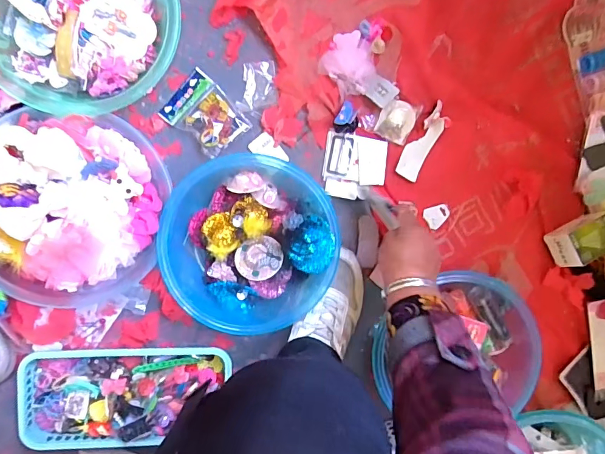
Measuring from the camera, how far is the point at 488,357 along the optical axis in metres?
0.599

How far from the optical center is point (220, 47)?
57.9 centimetres

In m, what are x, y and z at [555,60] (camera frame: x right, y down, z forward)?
(0.380, -0.249, 0.634)

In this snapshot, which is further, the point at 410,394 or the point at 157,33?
the point at 157,33

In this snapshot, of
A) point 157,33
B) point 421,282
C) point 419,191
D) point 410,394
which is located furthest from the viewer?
point 419,191

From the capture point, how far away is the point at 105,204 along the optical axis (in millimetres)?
480

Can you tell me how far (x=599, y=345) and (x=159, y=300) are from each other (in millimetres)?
675

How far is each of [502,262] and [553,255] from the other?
0.252ft

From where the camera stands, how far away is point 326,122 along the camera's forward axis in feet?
1.985

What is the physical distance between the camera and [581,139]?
25.23 inches

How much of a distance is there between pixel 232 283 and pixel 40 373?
28.4cm

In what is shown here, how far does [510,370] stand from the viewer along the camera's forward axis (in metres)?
0.628

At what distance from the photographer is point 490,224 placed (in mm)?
641

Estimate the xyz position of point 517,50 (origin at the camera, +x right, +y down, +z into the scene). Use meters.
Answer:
(0.318, -0.263, 0.626)

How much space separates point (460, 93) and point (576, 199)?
0.248 m

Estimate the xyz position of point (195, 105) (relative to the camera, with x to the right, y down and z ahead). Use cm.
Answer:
(-14.6, -16.6, 57.7)

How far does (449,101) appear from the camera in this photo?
61.1 centimetres

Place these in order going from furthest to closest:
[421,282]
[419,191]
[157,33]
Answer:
[419,191] > [157,33] > [421,282]

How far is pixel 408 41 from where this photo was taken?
23.48 inches

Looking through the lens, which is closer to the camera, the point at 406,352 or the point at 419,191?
the point at 406,352

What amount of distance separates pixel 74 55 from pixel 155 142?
0.136 m

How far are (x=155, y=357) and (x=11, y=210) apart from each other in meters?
0.263

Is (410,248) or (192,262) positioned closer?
(410,248)
